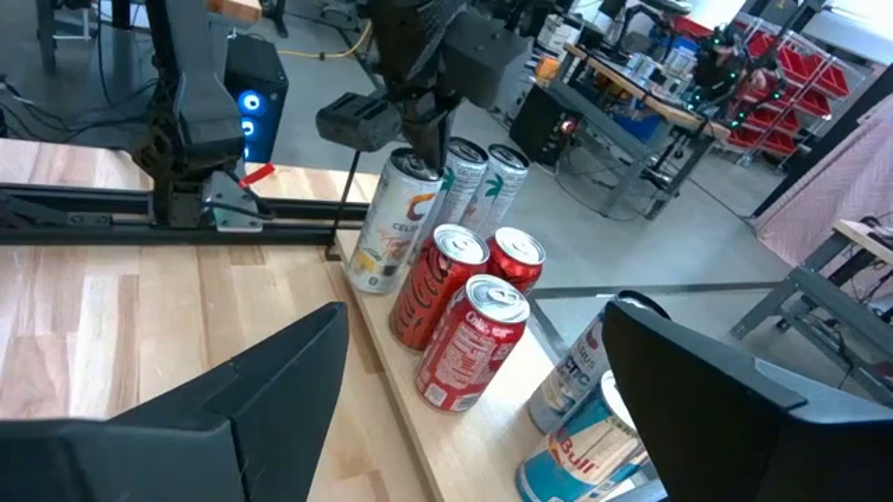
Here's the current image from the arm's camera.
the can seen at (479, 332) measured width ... 6.2 cm
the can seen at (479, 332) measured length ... 12.8 cm
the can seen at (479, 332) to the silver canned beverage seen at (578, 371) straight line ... 10.8 cm
